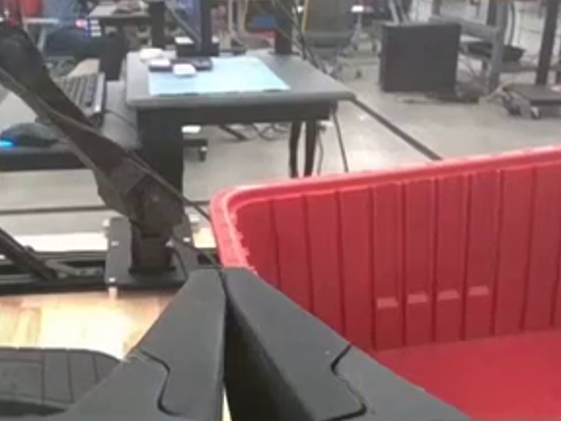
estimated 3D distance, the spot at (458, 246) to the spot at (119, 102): 98 centimeters.
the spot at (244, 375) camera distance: 9 centimeters.
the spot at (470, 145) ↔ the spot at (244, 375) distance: 385 centimeters.
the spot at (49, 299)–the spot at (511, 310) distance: 54 centimeters.
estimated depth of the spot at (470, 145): 377 centimeters.
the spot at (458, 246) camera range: 68 centimeters.
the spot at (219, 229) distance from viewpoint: 55 centimeters.
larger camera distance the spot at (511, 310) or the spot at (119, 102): The spot at (119, 102).
